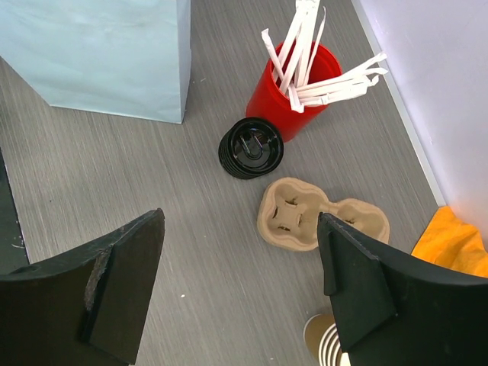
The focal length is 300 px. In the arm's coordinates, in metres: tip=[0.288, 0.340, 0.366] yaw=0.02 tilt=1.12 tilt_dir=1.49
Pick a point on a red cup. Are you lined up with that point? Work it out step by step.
Red cup: pixel (268, 104)
Going straight down, the gripper lands at: (196, 242)
Offset right in the image ≈ 0.087 m
Offset up in the image ≈ 0.192 m
Image right, in the arm's axes = (cos(yaw), sin(yaw)) = (cos(0.02), sin(0.02)) = (1.000, 0.020)
Image up, in the arm's axes = (-sin(yaw), cos(yaw)) = (-0.020, 1.000)
Move = offset right · image right + offset up · image up = 0.087 · (1.000, 0.020) + 0.192 · (-0.020, 1.000) = (0.083, 0.194) m
New position = tip + move = (0.288, 0.340) + (0.083, 0.194) = (0.371, 0.534) m
Distance to move = √(0.083² + 0.194²) = 0.211 m
Lined up (within 0.02 m)? 0.211 ≥ 0.02, so no
